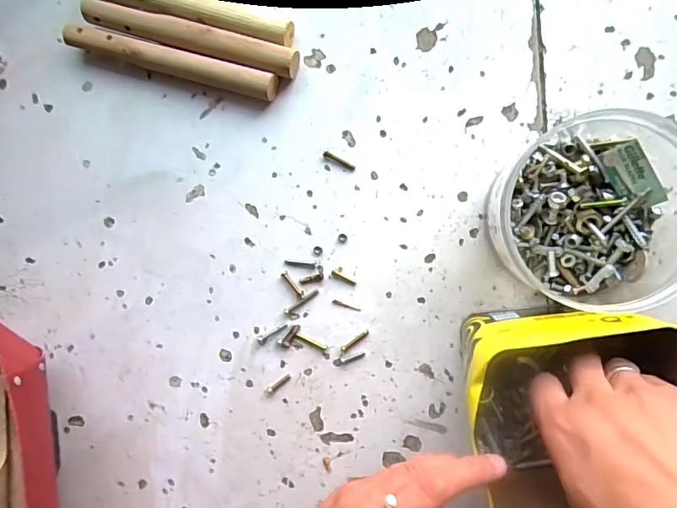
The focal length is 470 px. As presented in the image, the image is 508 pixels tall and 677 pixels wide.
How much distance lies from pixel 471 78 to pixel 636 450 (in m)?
0.261

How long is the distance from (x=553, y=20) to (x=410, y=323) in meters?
0.246

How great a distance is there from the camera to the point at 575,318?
0.980 ft

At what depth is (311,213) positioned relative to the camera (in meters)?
0.373

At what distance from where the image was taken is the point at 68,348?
0.411m

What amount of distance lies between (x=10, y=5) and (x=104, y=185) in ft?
0.561

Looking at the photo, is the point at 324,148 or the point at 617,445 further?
the point at 324,148

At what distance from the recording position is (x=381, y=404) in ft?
1.220

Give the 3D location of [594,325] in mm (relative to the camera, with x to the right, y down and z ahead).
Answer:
(155, 43, 284)

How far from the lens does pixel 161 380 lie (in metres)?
0.401

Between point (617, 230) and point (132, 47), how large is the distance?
0.381 metres

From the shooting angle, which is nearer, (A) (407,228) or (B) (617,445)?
(B) (617,445)

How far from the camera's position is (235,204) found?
382mm

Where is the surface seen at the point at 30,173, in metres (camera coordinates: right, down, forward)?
(-0.266, -0.070, 0.408)

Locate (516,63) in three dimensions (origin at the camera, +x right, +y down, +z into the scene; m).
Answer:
(0.131, -0.140, 0.346)

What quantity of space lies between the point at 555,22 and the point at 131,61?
0.325m

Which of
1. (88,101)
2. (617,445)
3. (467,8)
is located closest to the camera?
(617,445)

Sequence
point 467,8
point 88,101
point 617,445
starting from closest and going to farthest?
point 617,445, point 467,8, point 88,101

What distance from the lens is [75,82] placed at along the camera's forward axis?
0.397 meters

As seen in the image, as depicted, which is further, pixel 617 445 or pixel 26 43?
pixel 26 43

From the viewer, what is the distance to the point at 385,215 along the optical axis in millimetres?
365

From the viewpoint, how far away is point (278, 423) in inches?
15.17

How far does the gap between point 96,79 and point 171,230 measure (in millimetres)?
142
